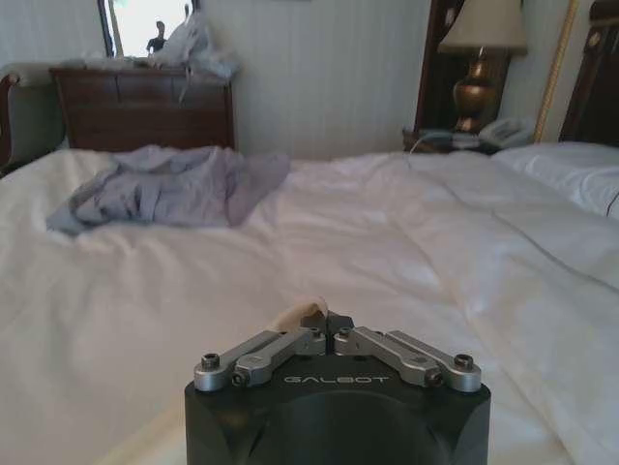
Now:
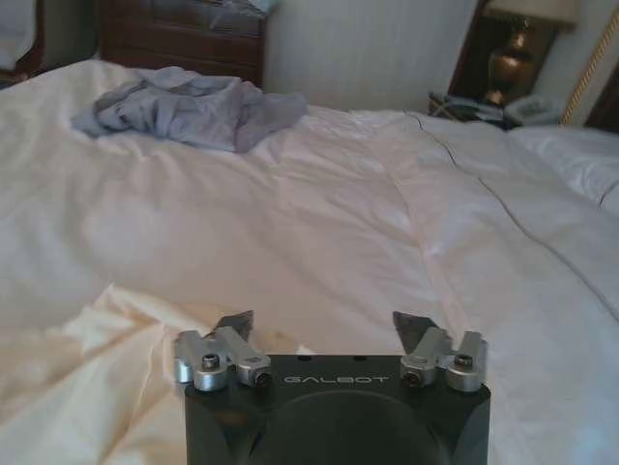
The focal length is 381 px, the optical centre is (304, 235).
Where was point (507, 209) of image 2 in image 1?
[535, 244]
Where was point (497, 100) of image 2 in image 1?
[468, 127]
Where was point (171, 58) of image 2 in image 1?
[141, 135]
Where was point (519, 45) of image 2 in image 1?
[477, 74]
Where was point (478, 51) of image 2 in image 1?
[436, 85]
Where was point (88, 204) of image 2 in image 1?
[76, 321]
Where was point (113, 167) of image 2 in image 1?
[99, 268]
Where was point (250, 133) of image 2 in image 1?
[240, 203]
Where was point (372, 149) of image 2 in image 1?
[368, 198]
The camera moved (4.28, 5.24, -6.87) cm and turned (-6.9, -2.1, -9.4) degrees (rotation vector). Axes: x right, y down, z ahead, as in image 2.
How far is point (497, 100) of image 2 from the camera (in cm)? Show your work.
In image 1: (468, 127)
Lens distortion: small
Without the rotation = (468, 127) rotated by (6.9, 2.1, 9.4) degrees = (512, 105)
Disparity in x = 512 − 497 = 15 px
Pixels from centre = 512 − 304 = 208 px
Depth = (focal length × move right − pixels from centre × move ahead) / disparity = (381 × 4.28 − 208 × (-6.87)) / 15 = (1630.68 − (-1428.96)) / 15 = 3059.64 / 15 = 204.0 cm
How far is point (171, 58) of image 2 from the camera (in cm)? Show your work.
In image 1: (141, 135)
Lens distortion: small
Without the rotation = (141, 135) rotated by (6.9, 2.1, 9.4) degrees = (173, 61)
Disparity in y = 61 − 58 = 3 px, too small to triangulate
Depth by eye ≈ 264.0 cm
